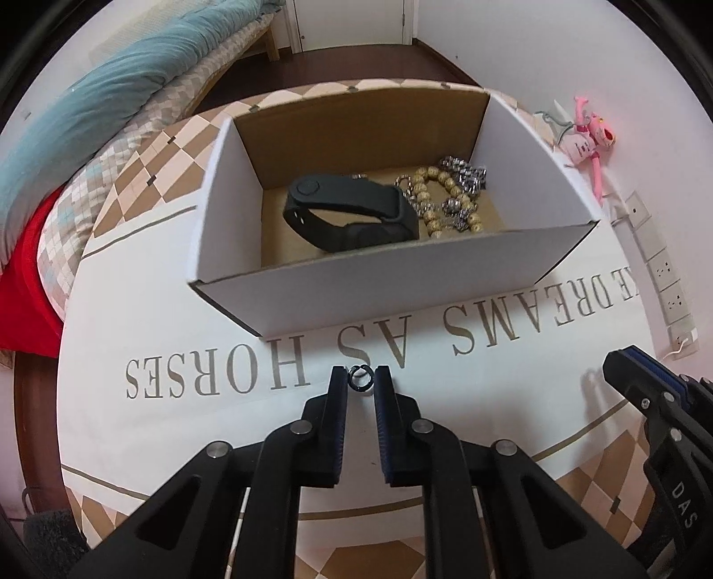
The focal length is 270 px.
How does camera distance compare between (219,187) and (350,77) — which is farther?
(350,77)

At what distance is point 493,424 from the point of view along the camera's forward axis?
0.127 meters

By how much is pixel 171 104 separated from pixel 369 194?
581mm

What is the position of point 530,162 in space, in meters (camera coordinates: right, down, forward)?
(0.104, -0.085, 0.125)

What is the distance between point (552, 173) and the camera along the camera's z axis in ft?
0.360

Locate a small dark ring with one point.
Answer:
(360, 378)

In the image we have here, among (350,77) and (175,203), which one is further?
(350,77)

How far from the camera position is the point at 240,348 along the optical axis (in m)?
0.149

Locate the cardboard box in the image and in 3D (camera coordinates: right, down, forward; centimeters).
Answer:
(356, 293), at (-0.1, -0.4, 11.6)

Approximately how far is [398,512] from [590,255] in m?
0.233

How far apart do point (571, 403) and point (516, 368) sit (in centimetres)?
5.1

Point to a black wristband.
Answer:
(352, 214)

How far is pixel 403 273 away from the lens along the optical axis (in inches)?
4.15

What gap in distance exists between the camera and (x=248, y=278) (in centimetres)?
8.8

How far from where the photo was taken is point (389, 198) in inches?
4.89

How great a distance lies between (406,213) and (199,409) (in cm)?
16.1

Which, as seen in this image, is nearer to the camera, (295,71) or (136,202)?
(136,202)

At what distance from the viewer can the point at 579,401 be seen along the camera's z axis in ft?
0.410

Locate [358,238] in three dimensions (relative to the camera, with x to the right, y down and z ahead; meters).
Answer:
(0.000, -0.033, 0.138)

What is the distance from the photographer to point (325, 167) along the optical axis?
7.16 inches
